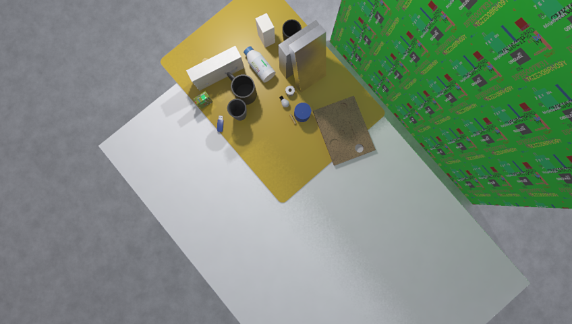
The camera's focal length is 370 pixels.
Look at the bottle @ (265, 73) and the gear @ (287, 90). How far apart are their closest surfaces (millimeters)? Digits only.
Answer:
54
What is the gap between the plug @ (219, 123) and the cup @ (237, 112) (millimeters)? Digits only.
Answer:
32
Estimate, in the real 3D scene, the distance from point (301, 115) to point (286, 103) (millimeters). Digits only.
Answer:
63
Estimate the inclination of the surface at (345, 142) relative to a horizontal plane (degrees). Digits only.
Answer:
0
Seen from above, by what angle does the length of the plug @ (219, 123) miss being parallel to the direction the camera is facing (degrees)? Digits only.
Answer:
1
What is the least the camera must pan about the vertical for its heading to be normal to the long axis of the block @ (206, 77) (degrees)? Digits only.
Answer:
28
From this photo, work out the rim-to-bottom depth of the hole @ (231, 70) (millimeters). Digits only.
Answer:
5
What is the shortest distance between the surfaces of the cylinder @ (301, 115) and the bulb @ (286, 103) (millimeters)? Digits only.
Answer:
23
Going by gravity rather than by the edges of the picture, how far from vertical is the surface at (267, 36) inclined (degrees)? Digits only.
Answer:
0
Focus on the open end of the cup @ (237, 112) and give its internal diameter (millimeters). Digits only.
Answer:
47
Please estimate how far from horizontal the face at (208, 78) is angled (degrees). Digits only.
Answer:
90
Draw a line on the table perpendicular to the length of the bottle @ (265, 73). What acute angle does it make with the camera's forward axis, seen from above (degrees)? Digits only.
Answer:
52
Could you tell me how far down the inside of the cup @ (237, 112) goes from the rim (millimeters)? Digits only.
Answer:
76
